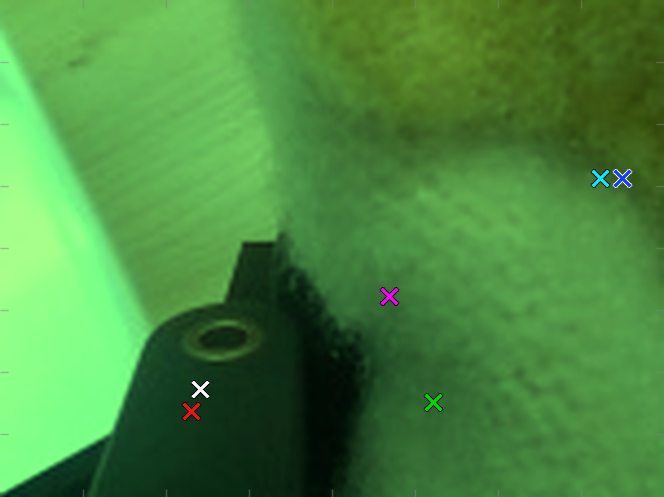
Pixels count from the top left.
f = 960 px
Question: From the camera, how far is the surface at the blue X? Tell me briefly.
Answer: Roughly 6.6 centimetres.

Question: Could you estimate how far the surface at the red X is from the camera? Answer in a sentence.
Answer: Its depth is about 7.3 centimetres.

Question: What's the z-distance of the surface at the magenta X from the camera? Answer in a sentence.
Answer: It's 7.2 centimetres away.

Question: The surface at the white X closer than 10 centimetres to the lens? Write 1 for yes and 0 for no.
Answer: 1

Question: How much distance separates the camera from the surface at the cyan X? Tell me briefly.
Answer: Looks like 6.6 centimetres.

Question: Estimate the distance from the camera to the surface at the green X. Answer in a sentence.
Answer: It's about 7.2 centimetres away.

